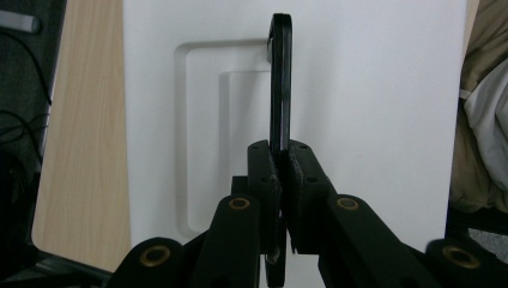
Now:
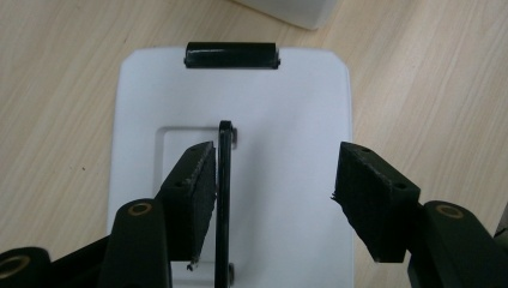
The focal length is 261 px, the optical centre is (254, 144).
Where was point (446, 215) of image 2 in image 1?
on the gripper
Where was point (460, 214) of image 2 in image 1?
on the gripper
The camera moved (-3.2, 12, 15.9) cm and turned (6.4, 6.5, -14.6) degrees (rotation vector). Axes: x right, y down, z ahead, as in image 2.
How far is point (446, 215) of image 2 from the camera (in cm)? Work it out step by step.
Match in image 1: it moves with the camera, so can't triangulate
Depth ≈ 6.5 cm
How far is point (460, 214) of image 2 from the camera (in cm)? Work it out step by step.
Match in image 1: it moves with the camera, so can't triangulate
Depth ≈ 6.5 cm
